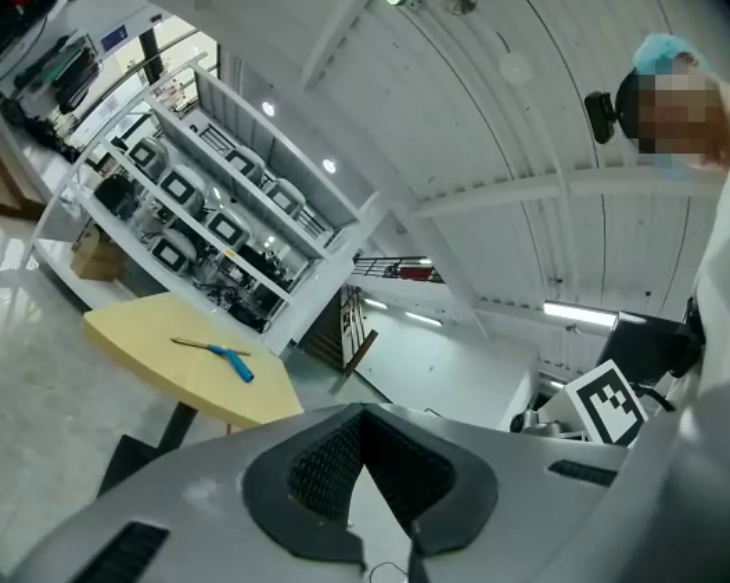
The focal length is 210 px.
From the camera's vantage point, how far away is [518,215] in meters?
1.767

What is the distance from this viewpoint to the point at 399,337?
5.899m

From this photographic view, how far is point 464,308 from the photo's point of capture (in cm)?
354.7

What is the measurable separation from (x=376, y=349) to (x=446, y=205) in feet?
16.136

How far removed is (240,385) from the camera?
0.483 m

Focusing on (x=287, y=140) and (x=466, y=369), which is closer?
(x=287, y=140)

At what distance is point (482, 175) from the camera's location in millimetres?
1707

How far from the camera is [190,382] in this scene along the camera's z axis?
342 millimetres

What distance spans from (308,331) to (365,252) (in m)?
4.063

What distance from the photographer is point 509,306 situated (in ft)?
9.818

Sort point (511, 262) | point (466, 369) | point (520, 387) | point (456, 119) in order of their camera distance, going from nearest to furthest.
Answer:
point (456, 119) → point (511, 262) → point (520, 387) → point (466, 369)

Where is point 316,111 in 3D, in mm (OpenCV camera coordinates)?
(-499, -1925, 1831)

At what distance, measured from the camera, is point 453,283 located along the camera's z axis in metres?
3.129

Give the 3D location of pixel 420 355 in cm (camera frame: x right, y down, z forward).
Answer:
(141.1, 160.7, 507.4)

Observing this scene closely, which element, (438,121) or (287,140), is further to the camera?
(438,121)

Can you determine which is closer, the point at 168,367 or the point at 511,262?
the point at 168,367

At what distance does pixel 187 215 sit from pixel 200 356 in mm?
1084

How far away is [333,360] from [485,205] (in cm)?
429.7

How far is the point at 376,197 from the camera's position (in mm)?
2262

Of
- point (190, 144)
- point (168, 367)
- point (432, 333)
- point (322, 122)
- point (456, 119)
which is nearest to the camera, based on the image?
point (168, 367)

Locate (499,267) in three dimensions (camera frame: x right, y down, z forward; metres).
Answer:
(1.809, -0.335, 2.565)

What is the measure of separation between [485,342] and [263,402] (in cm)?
474.0

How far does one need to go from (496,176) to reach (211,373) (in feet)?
7.708
